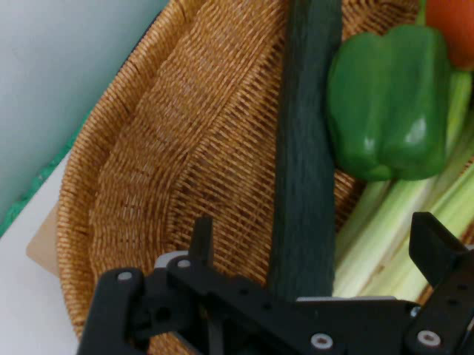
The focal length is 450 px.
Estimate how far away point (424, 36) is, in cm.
24.2
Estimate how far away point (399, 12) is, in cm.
33.4
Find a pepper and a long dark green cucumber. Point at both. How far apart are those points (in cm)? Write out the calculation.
Pepper: pixel (389, 79), depth: about 24.4 cm
Long dark green cucumber: pixel (301, 262), depth: about 23.6 cm
Difference across the image: about 10.9 cm
Depth difference = 24.4 - 23.6 = 0.8 cm
Straight-line distance = sqrt(difference across the image^2 + depth difference^2) = sqrt(10.9^2 + 0.8^2) = 10.9 cm
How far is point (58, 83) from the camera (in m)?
0.49
